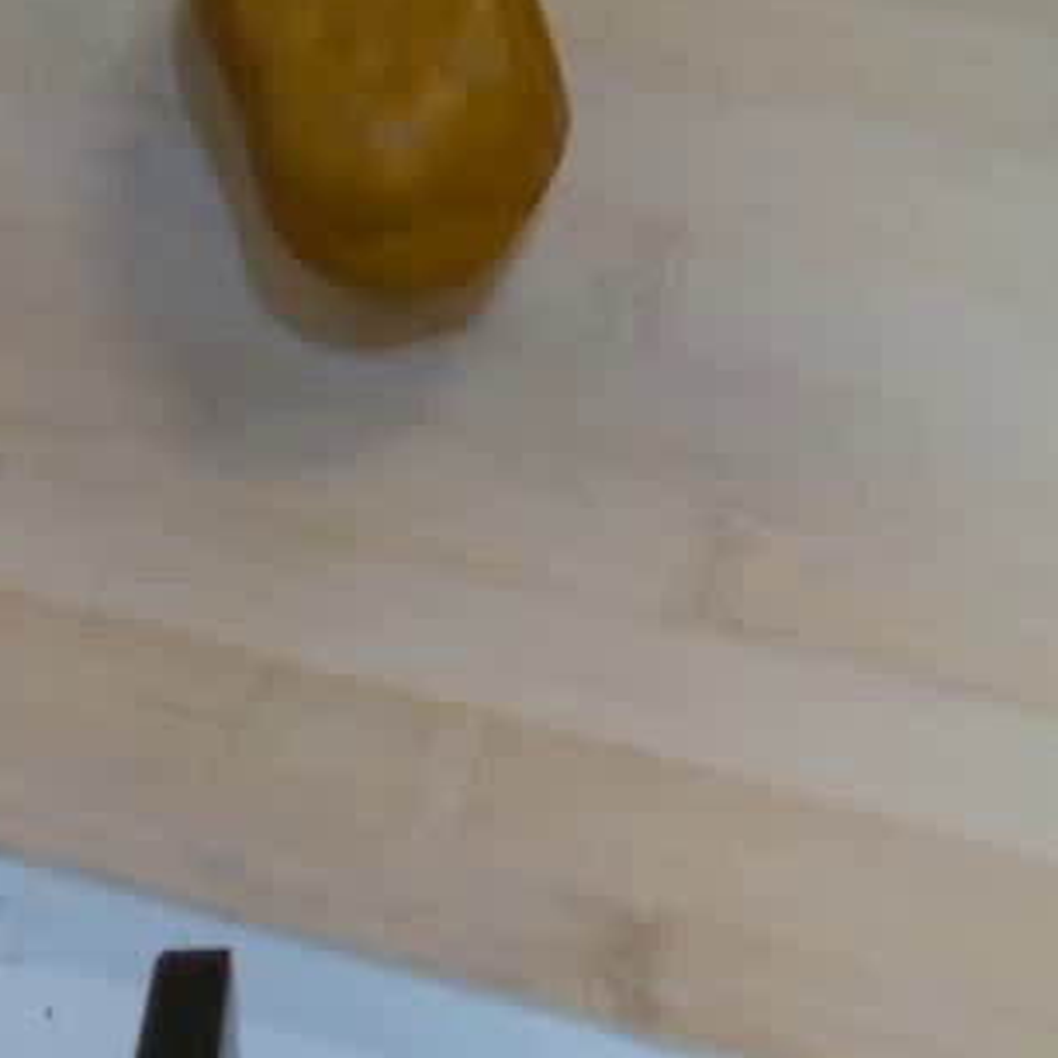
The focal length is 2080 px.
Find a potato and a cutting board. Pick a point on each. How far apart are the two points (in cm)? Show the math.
Potato: pixel (378, 53), depth ≈ 33.9 cm
Cutting board: pixel (855, 651), depth ≈ 37.2 cm
Gap in the image plane ≈ 13.0 cm
Depth gap = 37.2 - 33.9 = 3.3 cm
Distance = √(gap in the image plane² + depth gap²) = √(13.0² + 3.3²) = 13.4 cm
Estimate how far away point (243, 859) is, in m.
0.382
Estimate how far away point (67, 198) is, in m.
0.407
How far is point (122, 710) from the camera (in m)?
0.390
